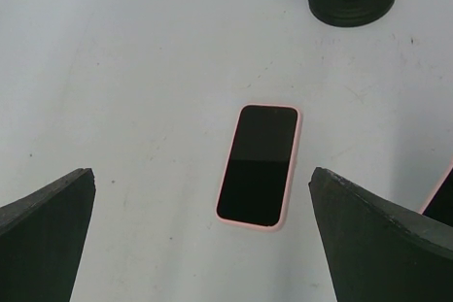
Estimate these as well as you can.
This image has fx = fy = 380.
The sideways direction that takes the gripper toward the phone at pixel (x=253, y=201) is right.
The gripper backs away from the pink case at pixel (x=276, y=226) by moving to the left.
